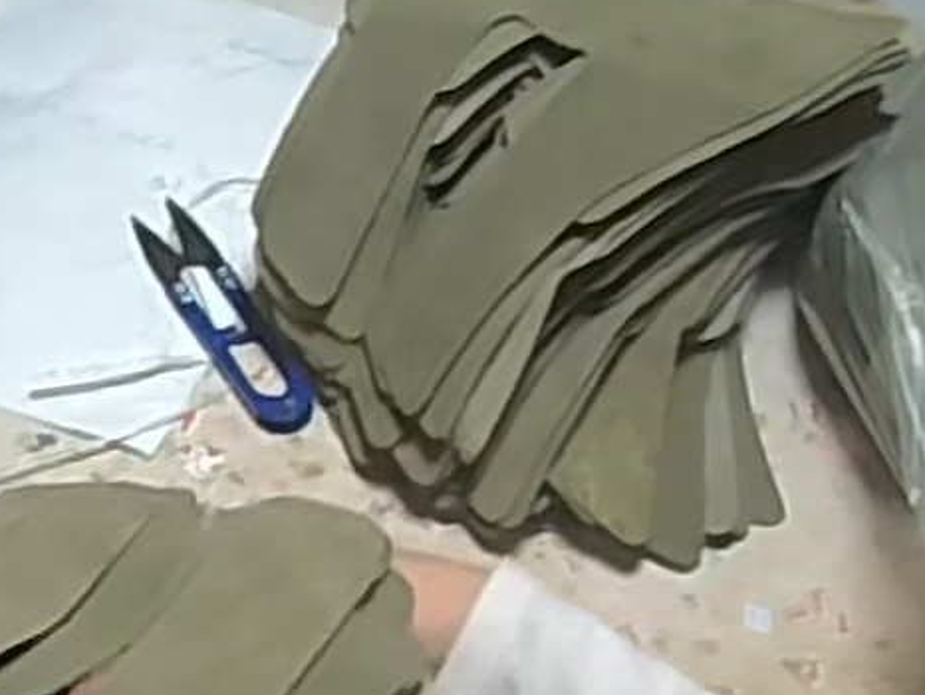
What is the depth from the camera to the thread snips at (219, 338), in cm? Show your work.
Edges: (137, 218), (295, 435)
True size parallel to the image plane ≈ 8.8 cm
Apparent size = √((295 - 137)² + (435 - 218)²) = 268 px
Focal length ≈ 1580 px
Distance from the camera = focal length × true size / apparent size = 1580 × 8.8 / 268 = 51.9 cm
